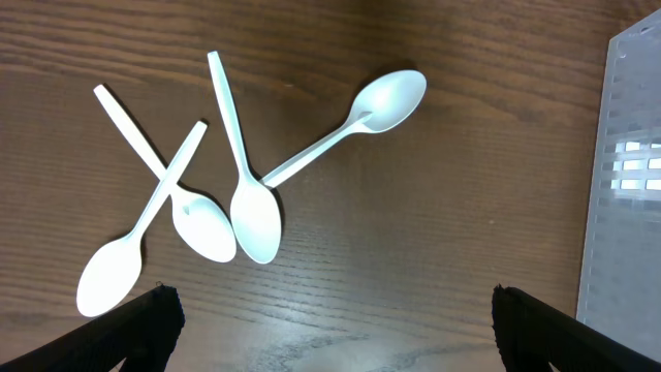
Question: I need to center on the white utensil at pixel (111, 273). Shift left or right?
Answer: I'd say left.

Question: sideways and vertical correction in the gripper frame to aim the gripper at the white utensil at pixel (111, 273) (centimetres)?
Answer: It's 17 centimetres left and 10 centimetres down.

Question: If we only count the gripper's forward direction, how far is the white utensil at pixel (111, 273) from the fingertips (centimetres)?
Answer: 13 centimetres forward.

